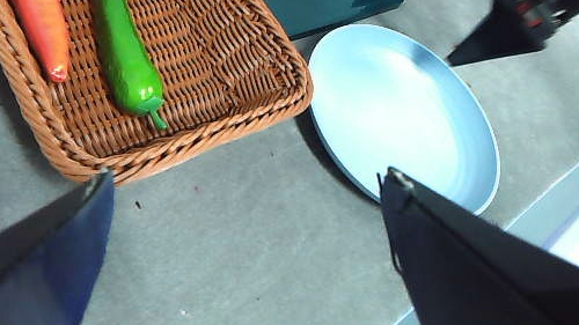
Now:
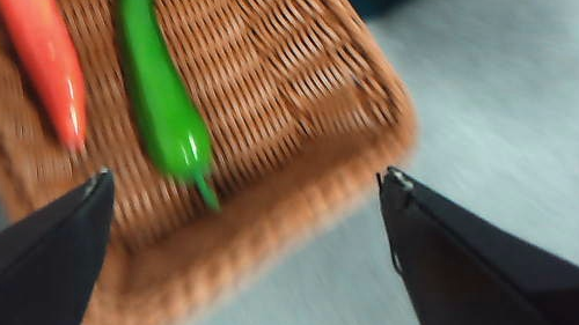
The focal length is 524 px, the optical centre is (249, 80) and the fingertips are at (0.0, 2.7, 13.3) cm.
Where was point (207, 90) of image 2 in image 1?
[161, 66]
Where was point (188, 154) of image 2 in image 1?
[144, 92]
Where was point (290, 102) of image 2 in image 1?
[222, 81]
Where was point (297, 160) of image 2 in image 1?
[226, 117]
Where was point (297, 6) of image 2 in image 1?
[230, 11]
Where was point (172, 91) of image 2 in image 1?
[136, 52]
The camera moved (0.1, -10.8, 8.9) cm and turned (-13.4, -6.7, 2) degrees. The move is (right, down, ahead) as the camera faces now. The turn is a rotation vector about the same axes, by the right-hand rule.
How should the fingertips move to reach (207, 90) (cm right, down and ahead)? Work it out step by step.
Same point in image 1: (161, 66)
Lens distortion: small
Without the rotation = (161, 66) rotated by (13.4, 6.7, -2) degrees = (219, -57)
Disparity in y = -57 - 90 = -147 px
Pixels from centre = -57 - 80 = -137 px
Depth = (focal length * move down - pixels from centre * move ahead) / disparity = (524 * (-10.8) - (-137) * 8.9) / (-147) = (-5659.2 - (-1219.3)) / (-147) = -4439.9 / (-147) = 30.2 cm
Right of the camera = (x - centre x) * depth / focal length = (207 - 249) * 30.2 / 524 = -2.4 cm
Down from the camera = (y - centre y) * depth / focal length = (90 - 80) * 30.2 / 524 = 0.6 cm
From the fingertips = (right, down, depth) - fingertips = (-2.4, 0.6, 30.2) - (0.0, 2.7, 13.3) = (-2.4, -2.1, 16.9) cm
If I closed now, would that point be between the fingertips? no
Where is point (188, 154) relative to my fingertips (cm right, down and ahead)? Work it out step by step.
Same point in image 1: (144, 92)
Lens distortion: small
Without the rotation = (144, 92) rotated by (13.4, 6.7, -2) degrees = (204, -29)
Disparity in y = -29 - 154 = -183 px
Pixels from centre = -29 - 80 = -109 px
Depth = (focal length * move down - pixels from centre * move ahead) / disparity = (524 * (-10.8) - (-109) * 8.9) / (-183) = (-5659.2 - (-970.1)) / (-183) = -4689.1 / (-183) = 25.6 cm
Right of the camera = (x - centre x) * depth / focal length = (188 - 249) * 25.6 / 524 = -3.0 cm
Down from the camera = (y - centre y) * depth / focal length = (154 - 80) * 25.6 / 524 = 3.6 cm
From the fingertips = (right, down, depth) - fingertips = (-3.0, 3.6, 25.6) - (0.0, 2.7, 13.3) = (-3.0, 0.9, 12.3) cm
If I closed now, would that point be between the fingertips? no
